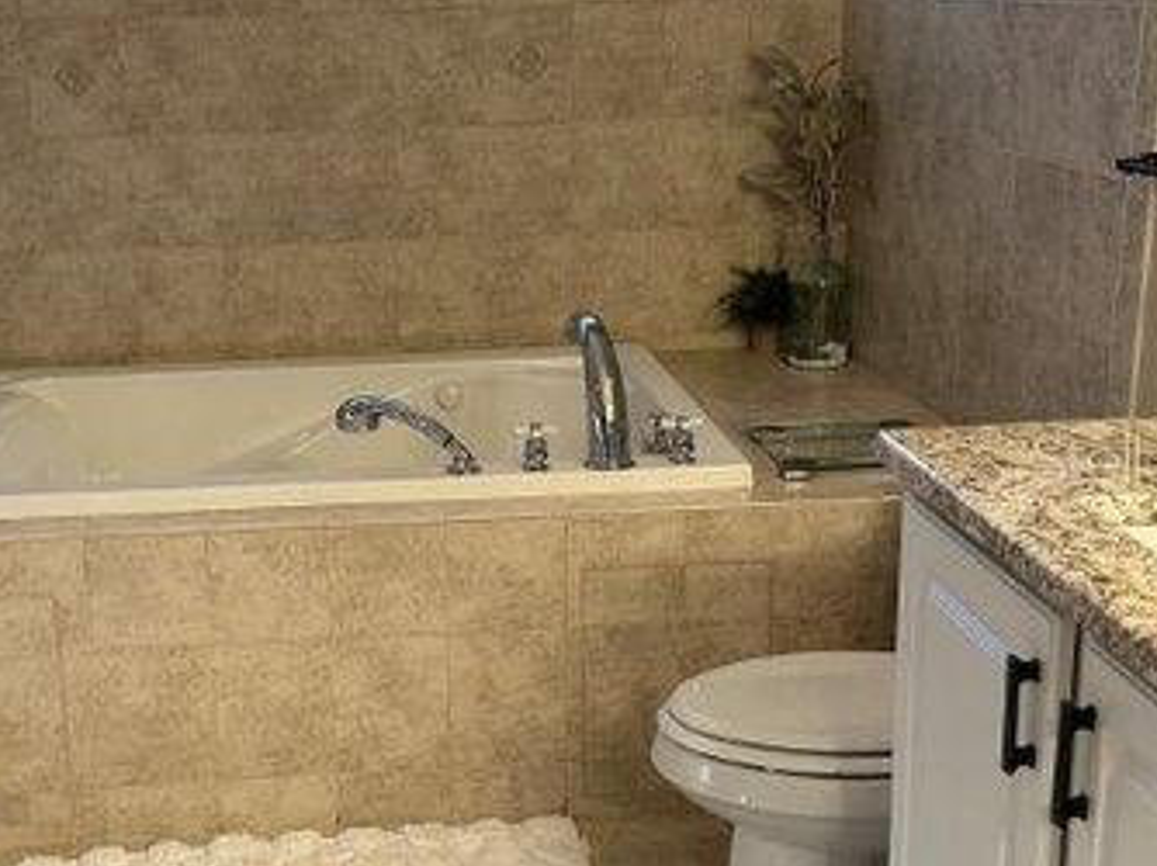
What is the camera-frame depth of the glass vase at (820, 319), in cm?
380.1
